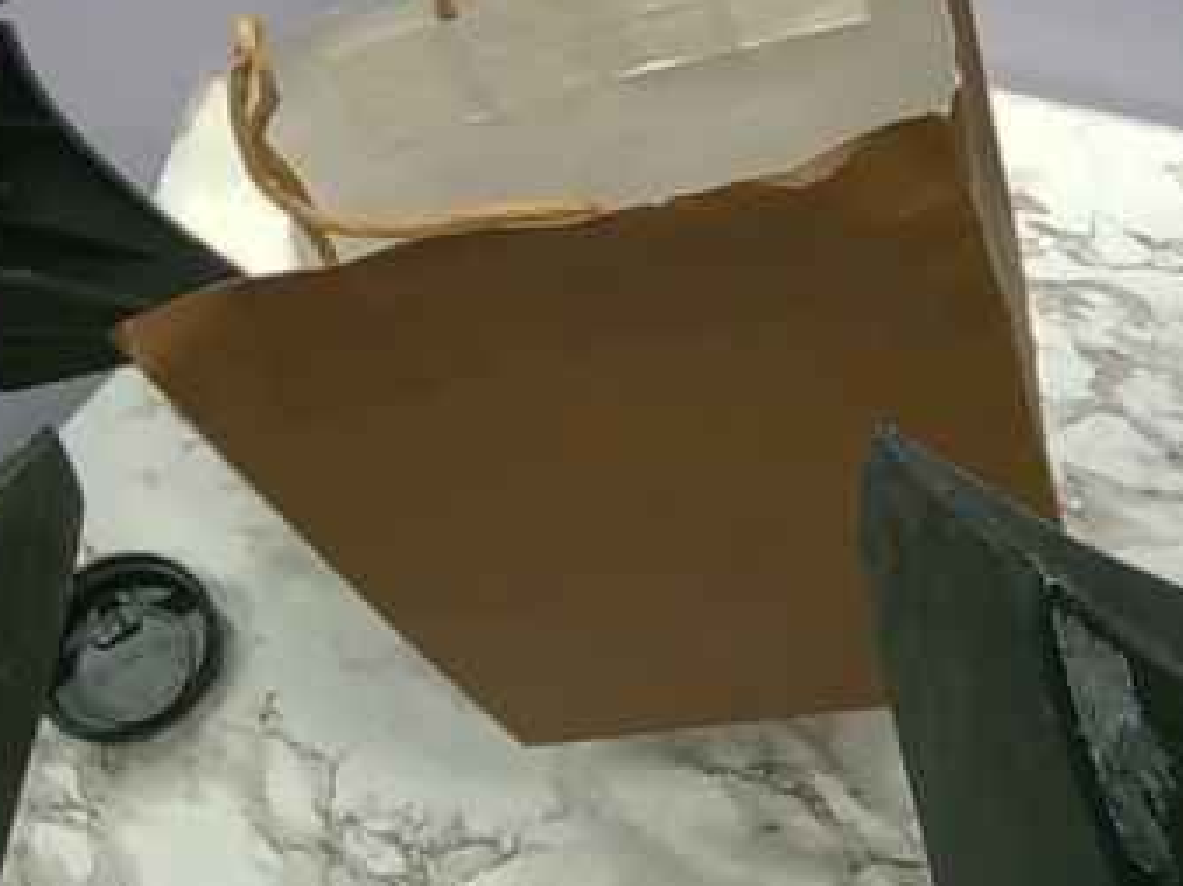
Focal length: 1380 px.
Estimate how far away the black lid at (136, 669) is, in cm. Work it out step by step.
Actual size ≈ 9.0 cm
Endpoints: (120, 739), (162, 558)
Size in pixels = √((162 - 120)² + (739 - 558)²) = 186 px
Depth = focal length · actual size / size in pixels = 1380 · 9.0 / 186 = 66.8 cm
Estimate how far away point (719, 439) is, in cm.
35.3
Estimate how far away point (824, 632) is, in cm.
42.5
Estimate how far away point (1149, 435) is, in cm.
59.9
